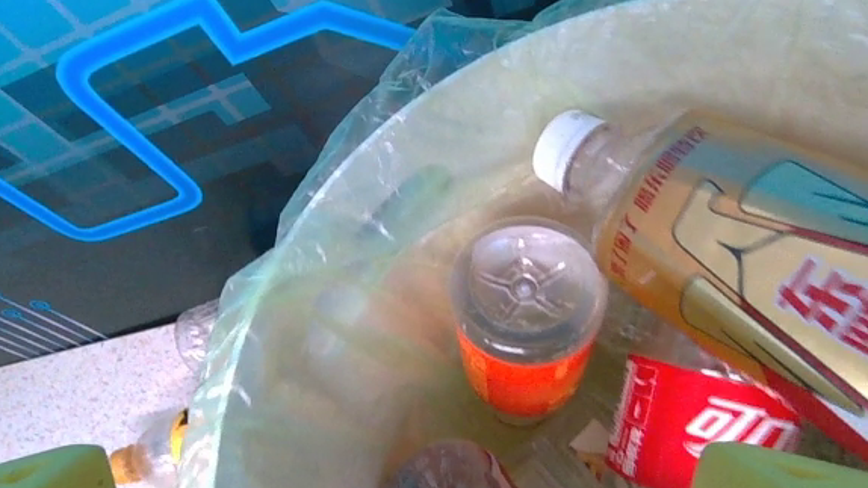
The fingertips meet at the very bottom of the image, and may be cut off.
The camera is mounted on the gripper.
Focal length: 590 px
Prompt: In gripper terms, how much left/right and up/down until the tool tip points at the cap near (573, 126)? Use cm. Round it. Digits only. Count left and down as positive.
Response: [-6, -2]

Prompt: For the TCP to reach the bottle near (734, 231), what translation is needed in the TCP frame? Use cm. Round it. Digits only. Positive means left and down and forward.
Response: [-9, -1, +8]

Prompt: tcp to the cap near (573, 126) along the approach axis, how far
Use cm. Round it. Digits only.
Response: 14

